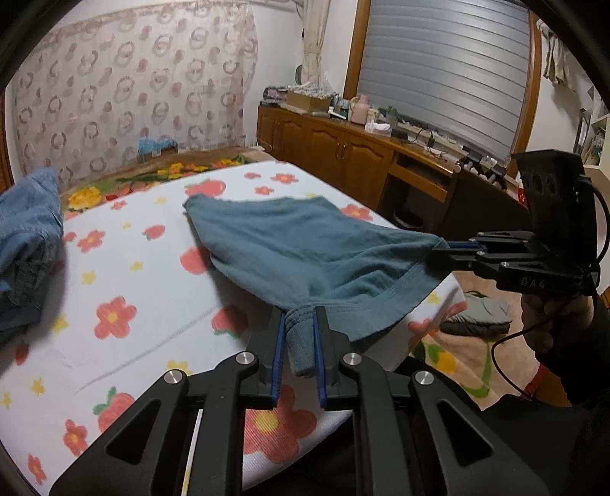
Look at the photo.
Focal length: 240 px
Q: How do the spot at pixel [143, 419] and the floral bed sheet @ [134, 290] compare, which is closer to the camera?
A: Pretty sure it's the spot at pixel [143, 419].
Q: How much distance separates the camera from the wooden cabinet @ [343, 152]?
A: Close to 56.4 inches.
Q: I need the actual distance from the floral bed sheet @ [134, 290] to the wooden cabinet @ [343, 152], not the on-screen one.
A: Roughly 59.2 inches.
Q: If I'm looking through this camera, how far away is the spot at pixel [409, 77]?
A: Roughly 46.7 inches.
Q: How far away from the viewer does the spot at pixel [258, 364] sit?
A: Maybe 3.0 inches.
Q: Guess how far the spot at pixel [469, 155] is from the lens.
A: Estimated at 38.5 inches.
Q: Tell me the distance from the viewpoint to the spot at pixel [255, 350].
A: 3.4 inches or so.
Q: Could you estimate how far the spot at pixel [410, 274] is from the camera?
A: About 7.1 inches.
